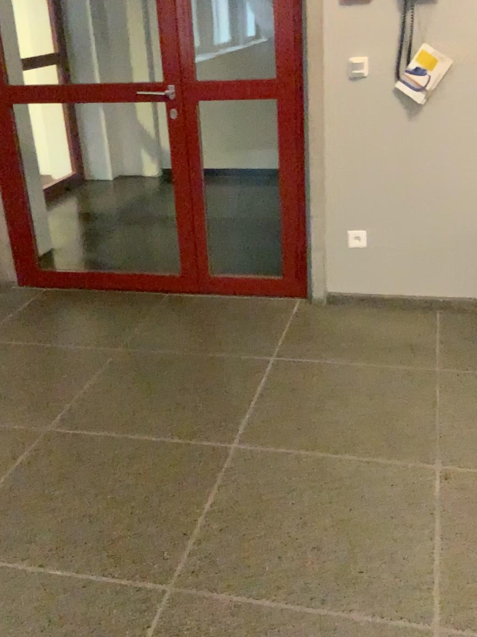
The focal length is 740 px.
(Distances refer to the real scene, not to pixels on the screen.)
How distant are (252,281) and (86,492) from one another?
5.80 feet

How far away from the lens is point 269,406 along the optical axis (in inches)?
111

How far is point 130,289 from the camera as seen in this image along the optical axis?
13.3ft

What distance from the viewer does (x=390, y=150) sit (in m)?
3.35

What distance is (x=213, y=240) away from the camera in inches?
159

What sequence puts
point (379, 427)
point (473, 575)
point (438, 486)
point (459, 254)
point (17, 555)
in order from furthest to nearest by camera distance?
point (459, 254)
point (379, 427)
point (438, 486)
point (17, 555)
point (473, 575)

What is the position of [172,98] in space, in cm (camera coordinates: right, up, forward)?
(-32, 106, 353)

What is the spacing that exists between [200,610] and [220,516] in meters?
0.37

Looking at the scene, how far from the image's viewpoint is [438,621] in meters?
1.84

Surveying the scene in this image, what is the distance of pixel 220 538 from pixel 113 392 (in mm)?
1007

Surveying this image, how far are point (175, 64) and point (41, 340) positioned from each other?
4.83ft

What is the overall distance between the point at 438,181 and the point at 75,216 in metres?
2.55

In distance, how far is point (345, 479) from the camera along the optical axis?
2.39 metres

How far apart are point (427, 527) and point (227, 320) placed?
1.69 metres

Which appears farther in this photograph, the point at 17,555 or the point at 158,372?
the point at 158,372

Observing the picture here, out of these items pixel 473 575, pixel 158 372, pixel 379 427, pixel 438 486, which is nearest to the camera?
pixel 473 575

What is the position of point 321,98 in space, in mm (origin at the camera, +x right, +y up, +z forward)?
(379, 1009, 3344)

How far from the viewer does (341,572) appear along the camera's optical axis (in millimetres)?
2010

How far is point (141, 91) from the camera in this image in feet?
12.0

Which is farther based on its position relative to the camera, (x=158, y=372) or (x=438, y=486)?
(x=158, y=372)

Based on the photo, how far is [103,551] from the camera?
214 cm

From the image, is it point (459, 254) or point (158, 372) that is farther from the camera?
point (459, 254)

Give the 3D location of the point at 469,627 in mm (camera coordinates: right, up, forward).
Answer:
(562, -751, 1816)
